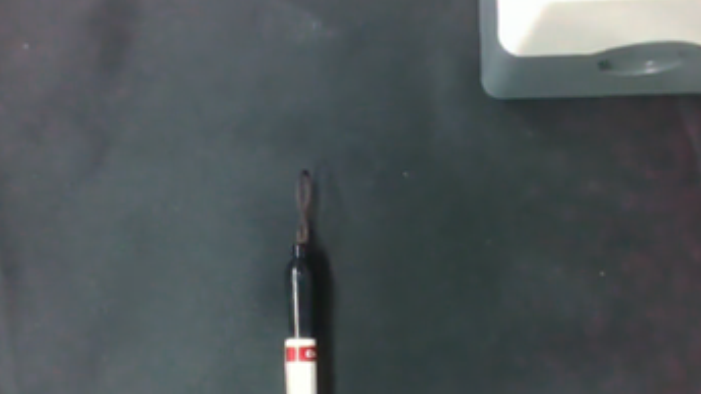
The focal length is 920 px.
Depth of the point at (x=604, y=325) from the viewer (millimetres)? 271 mm or so.
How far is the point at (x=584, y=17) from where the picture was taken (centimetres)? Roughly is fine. About 21 cm from the camera.
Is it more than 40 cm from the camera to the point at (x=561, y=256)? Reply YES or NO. NO
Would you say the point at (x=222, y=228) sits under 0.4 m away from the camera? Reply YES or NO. YES
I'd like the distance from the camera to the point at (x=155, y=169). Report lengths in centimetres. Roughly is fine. I'd say 28 cm.
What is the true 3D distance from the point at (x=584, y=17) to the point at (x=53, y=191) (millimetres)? I get 165 mm.
